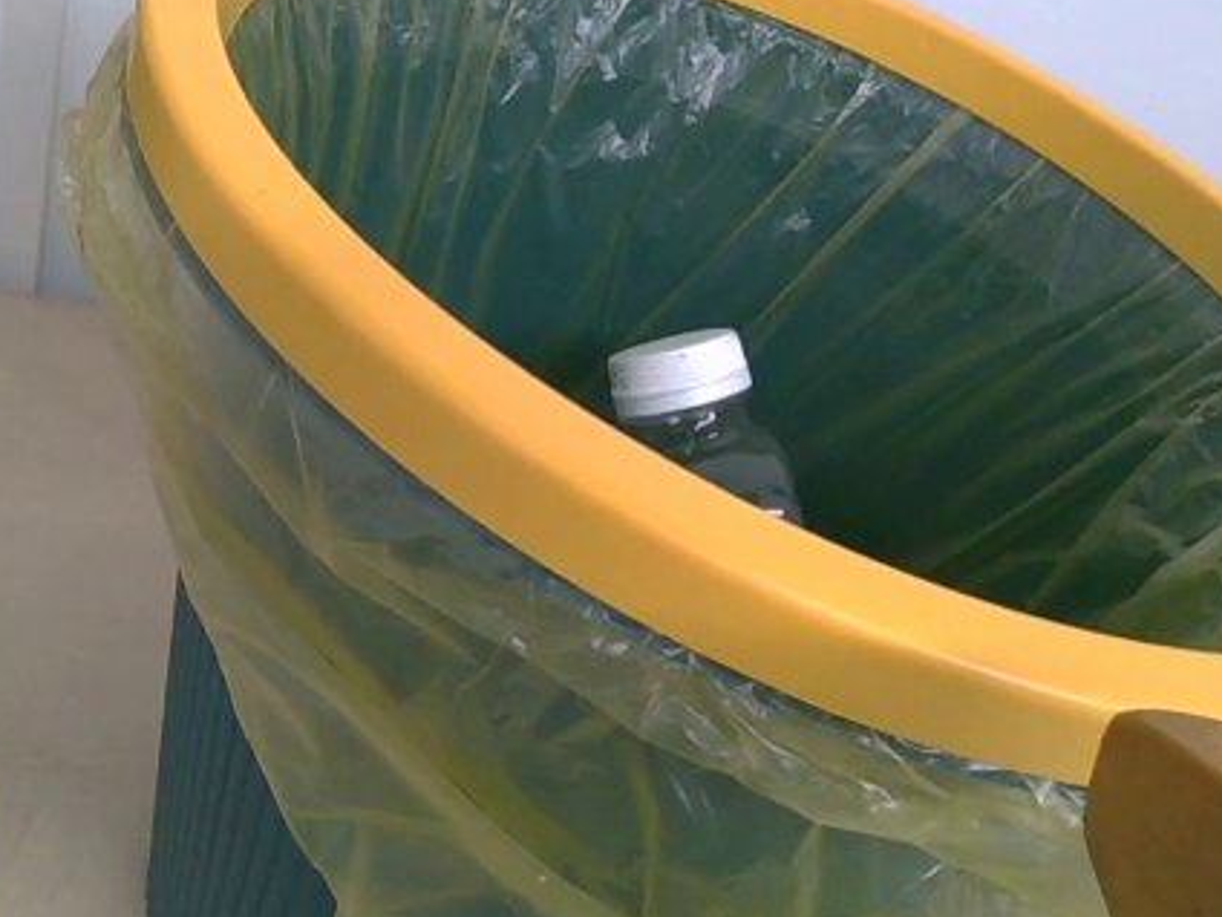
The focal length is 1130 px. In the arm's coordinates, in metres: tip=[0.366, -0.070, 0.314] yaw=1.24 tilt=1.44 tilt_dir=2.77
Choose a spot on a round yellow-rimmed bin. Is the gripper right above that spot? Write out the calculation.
Round yellow-rimmed bin: at (652, 771)
Spot straight below the gripper: below the picture
Error right in the picture ≈ 0.028 m
Error up in the picture ≈ 0.029 m
Picture right, in the arm's axes = (cos(yaw), sin(yaw)) = (cos(1.24), sin(1.24)) = (0.325, 0.946)
Picture up, in the arm's axes = (-sin(yaw), cos(yaw)) = (-0.946, 0.325)
Move = error right · picture right + error up · picture up = 0.028 · (0.325, 0.946) + 0.029 · (-0.946, 0.325) = (-0.018, 0.036) m
New position = tip + move = (0.366, -0.070) + (-0.018, 0.036) = (0.348, -0.034) m
Distance to move = √((-0.018)² + 0.036²) = 0.040 m
Lined up (within 0.02 m)? 0.040 ≥ 0.02, so no
